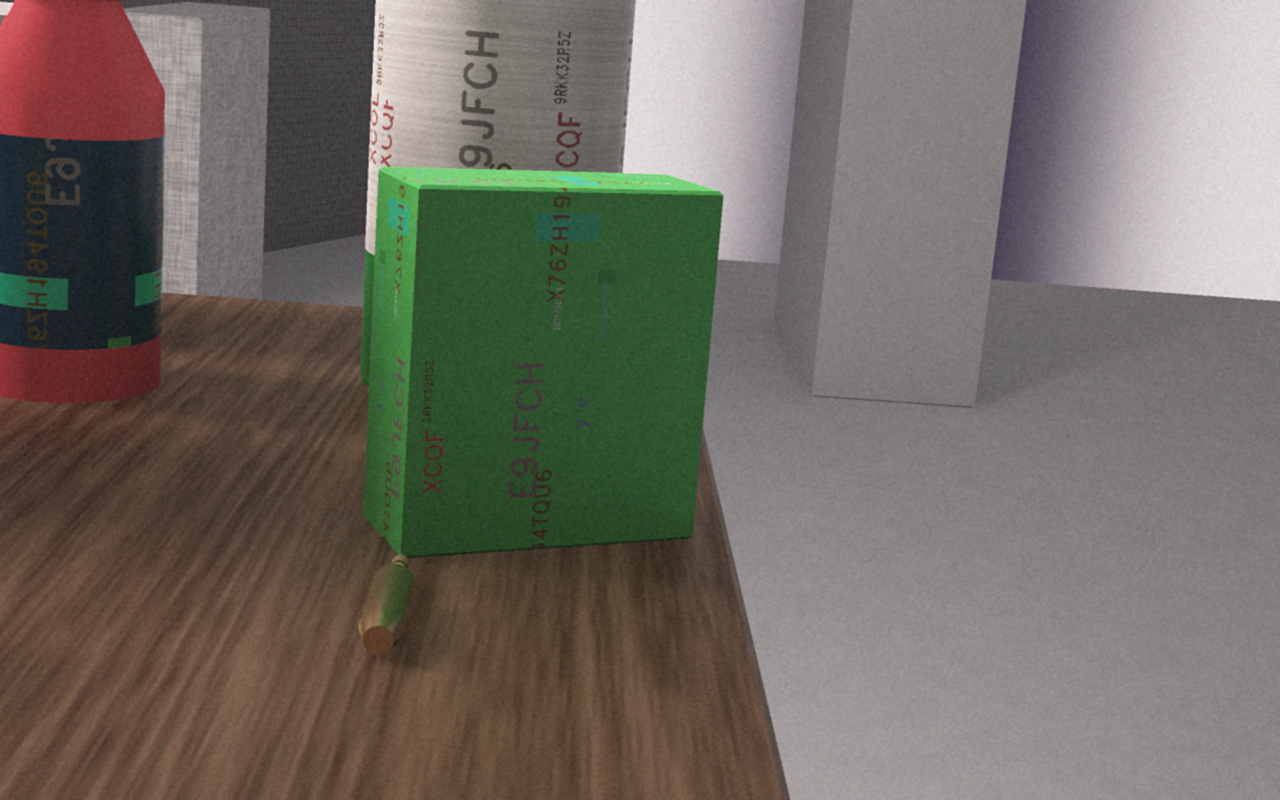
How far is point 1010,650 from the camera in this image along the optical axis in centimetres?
213.5

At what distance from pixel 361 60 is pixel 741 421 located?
6.554 ft

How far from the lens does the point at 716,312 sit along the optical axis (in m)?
4.100

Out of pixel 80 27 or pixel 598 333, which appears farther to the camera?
pixel 80 27

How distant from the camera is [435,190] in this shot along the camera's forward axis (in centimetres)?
36.8

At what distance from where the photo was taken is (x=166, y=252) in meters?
3.130

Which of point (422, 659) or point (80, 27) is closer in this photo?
point (422, 659)

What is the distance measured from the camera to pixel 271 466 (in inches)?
17.56

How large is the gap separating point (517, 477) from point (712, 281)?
0.062m

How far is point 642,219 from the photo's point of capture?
39.0 cm

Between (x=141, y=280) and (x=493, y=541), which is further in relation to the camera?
(x=141, y=280)

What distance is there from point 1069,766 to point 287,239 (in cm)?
306.6

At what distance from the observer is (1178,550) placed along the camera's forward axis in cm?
258.3

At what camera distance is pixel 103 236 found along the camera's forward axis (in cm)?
48.2

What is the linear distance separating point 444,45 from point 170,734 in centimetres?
25.3

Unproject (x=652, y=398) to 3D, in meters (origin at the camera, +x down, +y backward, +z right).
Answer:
(0.000, -0.402, 0.003)

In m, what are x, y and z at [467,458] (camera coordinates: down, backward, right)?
(0.013, -0.386, -0.037)
